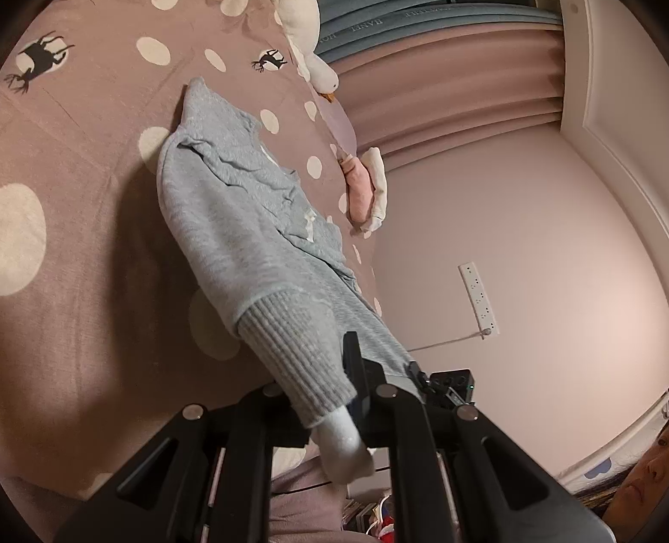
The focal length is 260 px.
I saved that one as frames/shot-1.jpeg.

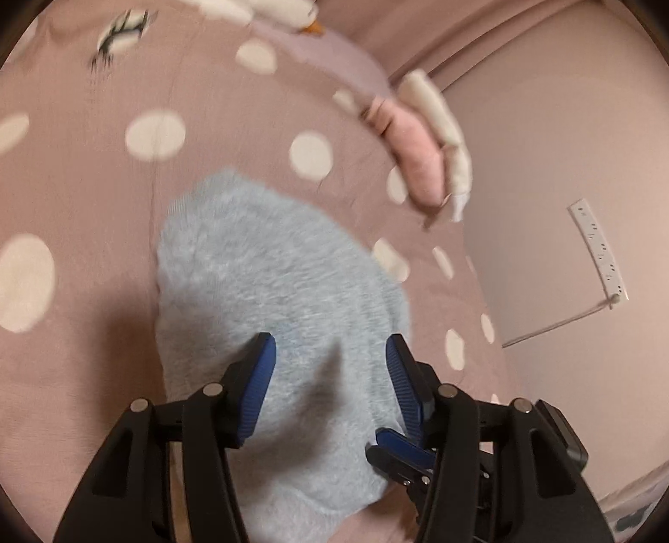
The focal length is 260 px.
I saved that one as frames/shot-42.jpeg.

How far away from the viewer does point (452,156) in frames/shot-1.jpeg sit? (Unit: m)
about 1.622 m
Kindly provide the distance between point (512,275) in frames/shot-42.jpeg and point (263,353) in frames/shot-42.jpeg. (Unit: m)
about 1.040 m
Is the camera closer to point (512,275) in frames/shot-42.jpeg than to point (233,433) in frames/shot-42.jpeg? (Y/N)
N
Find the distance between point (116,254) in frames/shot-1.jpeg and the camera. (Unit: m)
about 0.143 m
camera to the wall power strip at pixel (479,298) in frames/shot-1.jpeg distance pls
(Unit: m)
about 1.195 m
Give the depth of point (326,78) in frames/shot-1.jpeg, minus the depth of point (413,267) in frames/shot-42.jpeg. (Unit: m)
0.510 m
